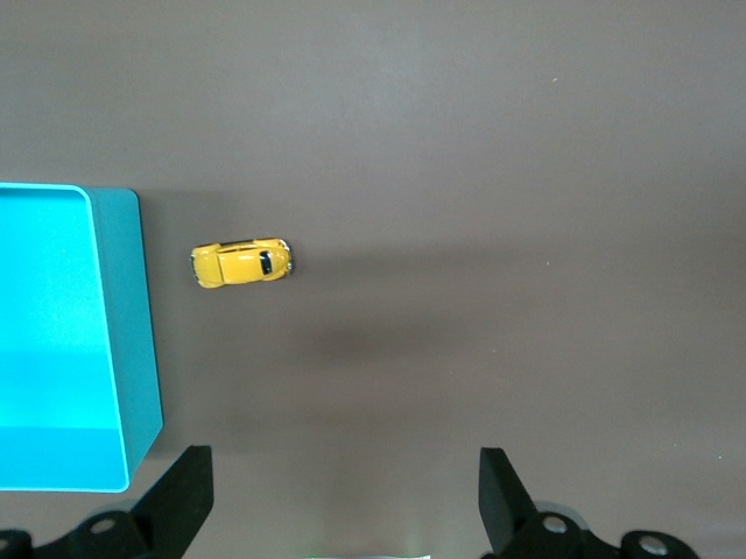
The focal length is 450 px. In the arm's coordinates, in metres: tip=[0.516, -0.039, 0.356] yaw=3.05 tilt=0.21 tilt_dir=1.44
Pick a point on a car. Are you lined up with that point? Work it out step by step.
Car: pixel (222, 264)
Spot straight below the gripper: (369, 245)
Gap right in the image ≈ -0.154 m
Gap up in the image ≈ -0.008 m
Image right, in the arm's axes = (cos(yaw), sin(yaw)) = (cos(3.05), sin(3.05)) = (-0.996, 0.091)
Image up, in the arm's axes = (-sin(yaw), cos(yaw)) = (-0.091, -0.996)
Move = gap right × image right + gap up × image up = -0.154 × (-0.996, 0.091) + (-0.008) × (-0.091, -0.996) = (0.154, -0.006) m
Goal = tip + move = (0.516, -0.039) + (0.154, -0.006) = (0.670, -0.045) m
Distance to move = √(0.154² + (-0.006)²) = 0.154 m
Lined up (within 0.02 m)? 0.154 ≥ 0.02, so no
